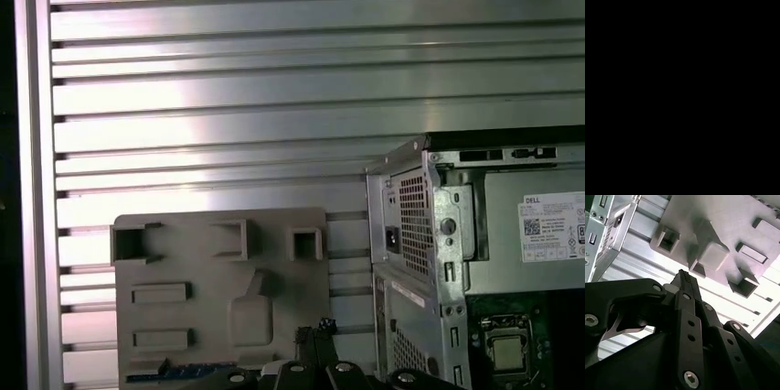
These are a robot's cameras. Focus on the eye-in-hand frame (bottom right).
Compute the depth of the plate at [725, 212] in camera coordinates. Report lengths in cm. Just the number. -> 33.0
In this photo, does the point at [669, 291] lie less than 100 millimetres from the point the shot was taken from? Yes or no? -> No
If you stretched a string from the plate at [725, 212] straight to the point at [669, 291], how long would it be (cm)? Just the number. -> 25.0
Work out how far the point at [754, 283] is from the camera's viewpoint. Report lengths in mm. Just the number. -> 356
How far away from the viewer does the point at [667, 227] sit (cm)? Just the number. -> 34.2
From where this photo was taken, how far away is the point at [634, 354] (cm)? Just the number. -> 7.2
